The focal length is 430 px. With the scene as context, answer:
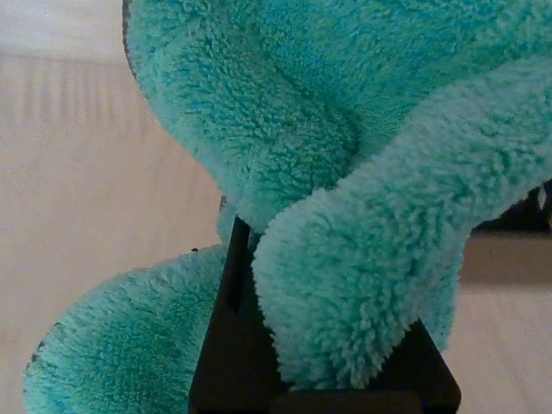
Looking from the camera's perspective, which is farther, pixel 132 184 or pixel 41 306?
pixel 132 184

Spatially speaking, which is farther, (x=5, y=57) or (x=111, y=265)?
(x=5, y=57)

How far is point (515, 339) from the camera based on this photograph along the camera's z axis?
0.818ft

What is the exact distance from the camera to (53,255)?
22.6 cm

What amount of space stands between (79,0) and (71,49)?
1.50 inches

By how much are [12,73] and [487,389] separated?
35.5 cm

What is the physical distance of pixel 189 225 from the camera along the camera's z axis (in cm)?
25.5

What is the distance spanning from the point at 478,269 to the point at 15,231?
27.4 centimetres

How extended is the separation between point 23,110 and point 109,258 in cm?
13.0

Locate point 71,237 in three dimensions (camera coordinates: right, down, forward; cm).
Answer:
(-11.3, 1.7, 23.4)

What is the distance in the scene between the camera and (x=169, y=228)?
9.85 inches

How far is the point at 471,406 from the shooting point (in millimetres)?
221

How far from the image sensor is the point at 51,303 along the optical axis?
210 mm

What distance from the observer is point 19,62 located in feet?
0.968

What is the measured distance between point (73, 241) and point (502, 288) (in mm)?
255

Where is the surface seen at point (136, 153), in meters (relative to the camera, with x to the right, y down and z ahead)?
(-0.092, -0.035, 0.280)

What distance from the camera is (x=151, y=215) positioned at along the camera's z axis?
0.833 feet

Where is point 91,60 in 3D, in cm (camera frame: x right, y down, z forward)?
(-13.4, -10.7, 30.9)

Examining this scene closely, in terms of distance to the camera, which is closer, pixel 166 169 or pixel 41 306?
pixel 41 306

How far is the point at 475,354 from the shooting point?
238 millimetres

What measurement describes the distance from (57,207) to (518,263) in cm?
28.8
